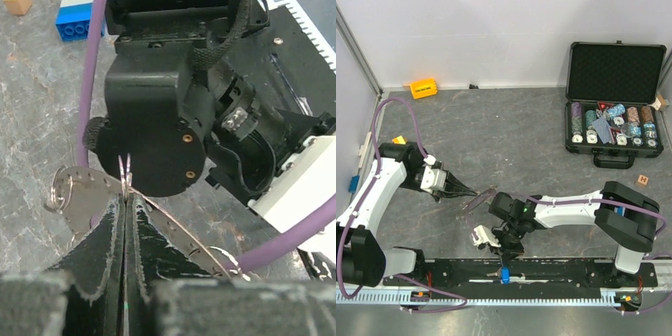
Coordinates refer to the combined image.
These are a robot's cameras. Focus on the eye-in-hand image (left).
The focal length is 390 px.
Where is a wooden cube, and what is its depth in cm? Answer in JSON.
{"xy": [17, 0], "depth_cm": 61.4}
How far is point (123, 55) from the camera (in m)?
0.194
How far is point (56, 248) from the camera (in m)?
0.394
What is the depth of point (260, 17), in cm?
50.1
